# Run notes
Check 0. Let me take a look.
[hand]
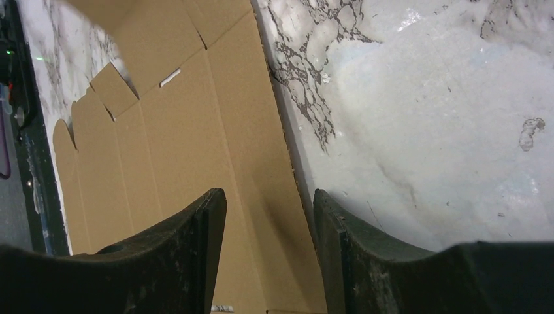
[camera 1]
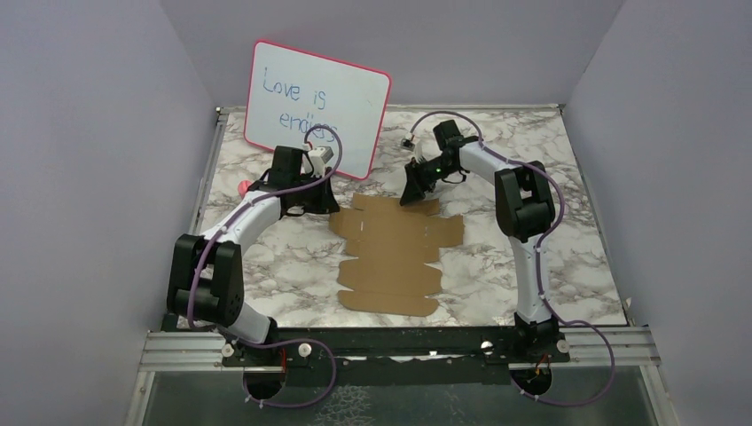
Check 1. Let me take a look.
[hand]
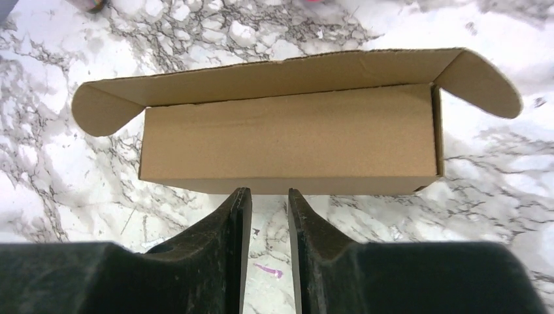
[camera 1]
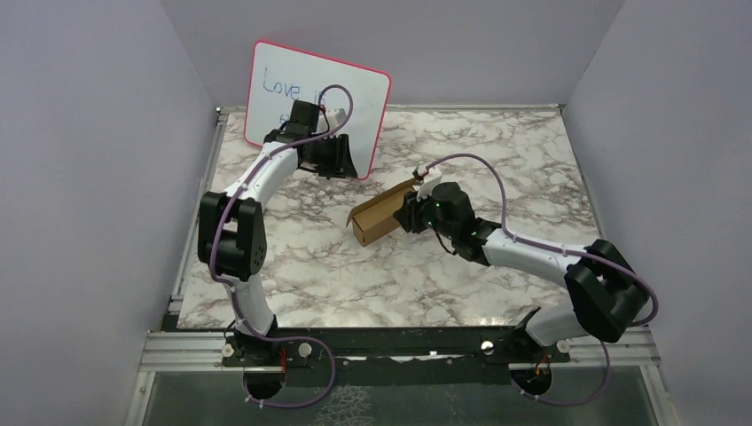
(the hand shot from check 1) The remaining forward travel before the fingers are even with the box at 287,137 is 3.0 cm.
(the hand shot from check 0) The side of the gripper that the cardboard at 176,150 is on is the left.
